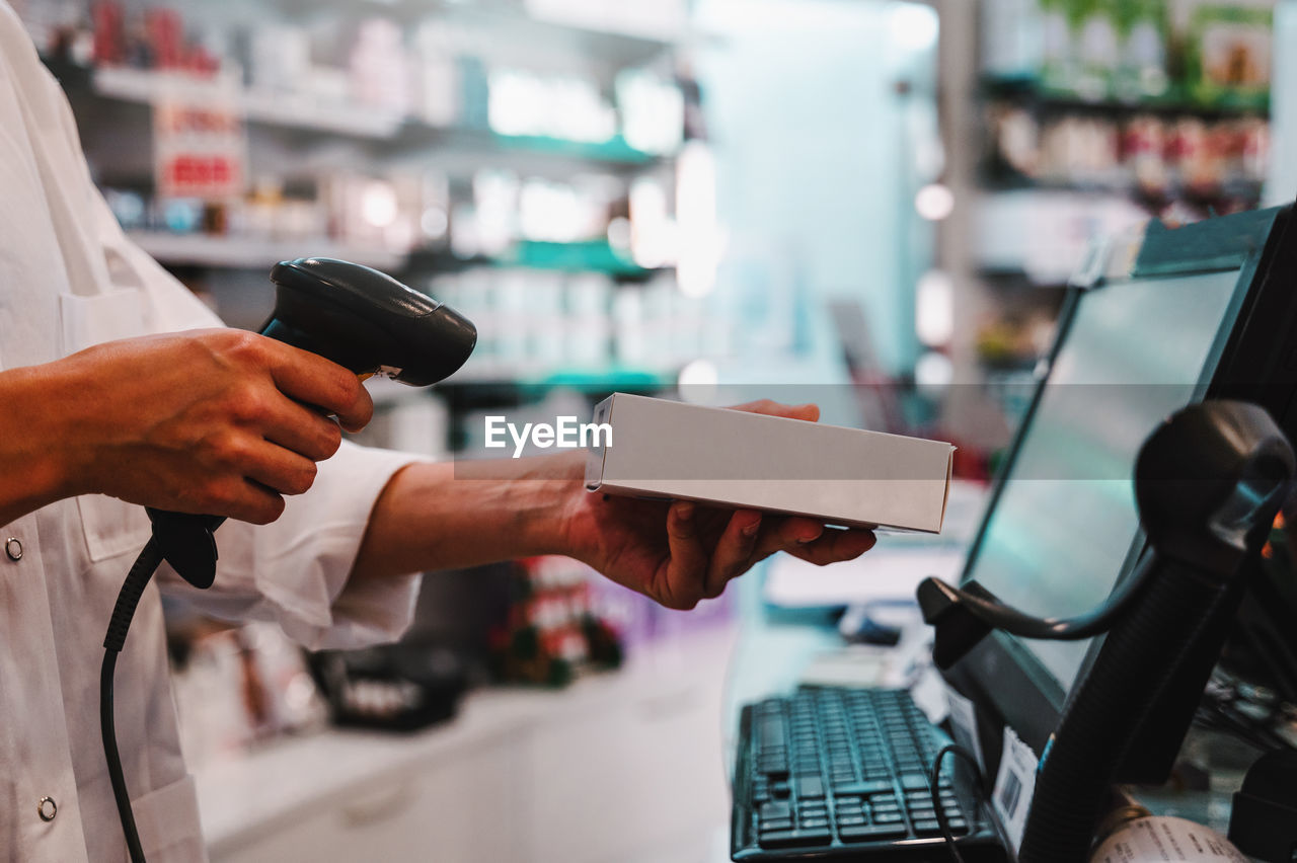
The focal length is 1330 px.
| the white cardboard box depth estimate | 65.1 cm |
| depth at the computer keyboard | 77.8 cm |
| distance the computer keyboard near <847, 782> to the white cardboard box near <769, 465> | 23.5 cm |
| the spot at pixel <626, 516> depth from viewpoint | 82.2 cm |
